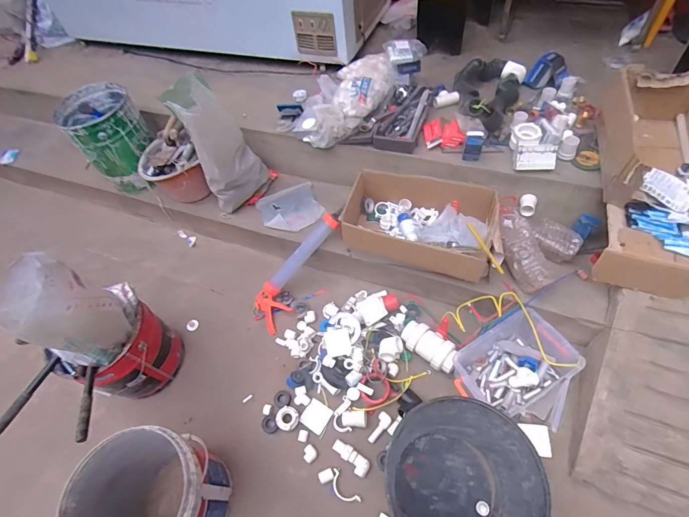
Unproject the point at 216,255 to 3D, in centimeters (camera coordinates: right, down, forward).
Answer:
(-56.9, -1.2, 169.1)

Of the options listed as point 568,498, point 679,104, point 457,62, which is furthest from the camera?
point 457,62

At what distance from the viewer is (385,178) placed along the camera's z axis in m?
1.389

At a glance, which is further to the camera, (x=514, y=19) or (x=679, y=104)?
(x=514, y=19)

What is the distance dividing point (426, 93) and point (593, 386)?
1.089m

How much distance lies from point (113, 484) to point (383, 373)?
2.763ft

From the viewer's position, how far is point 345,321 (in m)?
1.306

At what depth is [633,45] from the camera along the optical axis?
5.087 ft

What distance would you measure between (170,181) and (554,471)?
164.8 centimetres

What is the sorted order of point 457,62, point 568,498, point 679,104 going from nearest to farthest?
point 568,498 → point 679,104 → point 457,62

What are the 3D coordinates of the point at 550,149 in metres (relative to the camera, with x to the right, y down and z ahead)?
(0.631, -0.333, 1.167)

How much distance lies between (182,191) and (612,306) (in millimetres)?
1616

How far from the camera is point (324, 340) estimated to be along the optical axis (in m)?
1.320

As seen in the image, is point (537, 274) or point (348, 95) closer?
point (537, 274)

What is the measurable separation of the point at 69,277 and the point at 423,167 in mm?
1097

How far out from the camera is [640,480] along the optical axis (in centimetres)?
103.2

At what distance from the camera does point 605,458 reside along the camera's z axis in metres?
1.052

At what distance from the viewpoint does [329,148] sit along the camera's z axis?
1370 millimetres

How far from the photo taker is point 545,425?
44.58 inches

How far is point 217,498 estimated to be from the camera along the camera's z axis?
3.434 ft

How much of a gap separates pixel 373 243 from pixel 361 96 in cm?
52.8

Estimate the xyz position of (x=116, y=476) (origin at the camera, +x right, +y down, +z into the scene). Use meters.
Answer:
(-0.647, 0.618, 1.078)

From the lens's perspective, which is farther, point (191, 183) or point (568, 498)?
point (191, 183)
